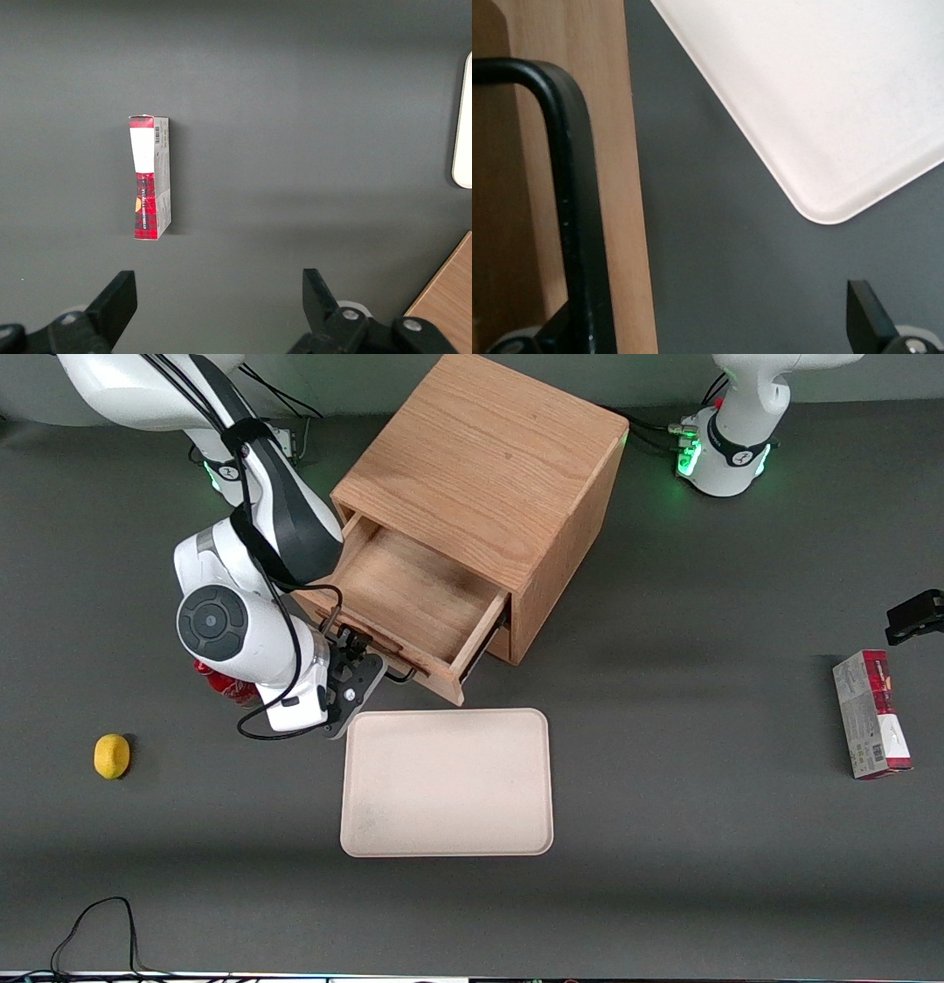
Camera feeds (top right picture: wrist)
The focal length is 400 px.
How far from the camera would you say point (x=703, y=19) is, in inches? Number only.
14

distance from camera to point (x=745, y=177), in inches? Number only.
15

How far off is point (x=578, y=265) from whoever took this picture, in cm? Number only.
12

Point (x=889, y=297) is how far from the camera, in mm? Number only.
371

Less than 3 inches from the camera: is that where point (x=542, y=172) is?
no

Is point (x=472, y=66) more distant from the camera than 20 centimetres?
no

